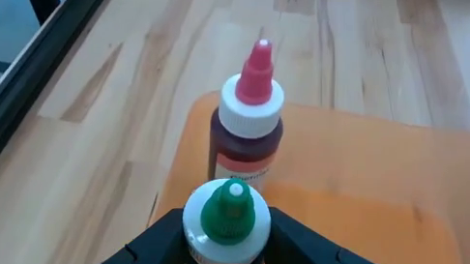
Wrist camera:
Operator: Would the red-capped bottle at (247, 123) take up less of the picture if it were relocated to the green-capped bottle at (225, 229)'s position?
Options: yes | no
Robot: no
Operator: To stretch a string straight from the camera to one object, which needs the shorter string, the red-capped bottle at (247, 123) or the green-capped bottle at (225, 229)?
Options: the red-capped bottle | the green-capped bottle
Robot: the green-capped bottle
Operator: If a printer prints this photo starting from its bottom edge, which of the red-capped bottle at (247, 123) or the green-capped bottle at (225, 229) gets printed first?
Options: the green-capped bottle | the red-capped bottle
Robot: the green-capped bottle
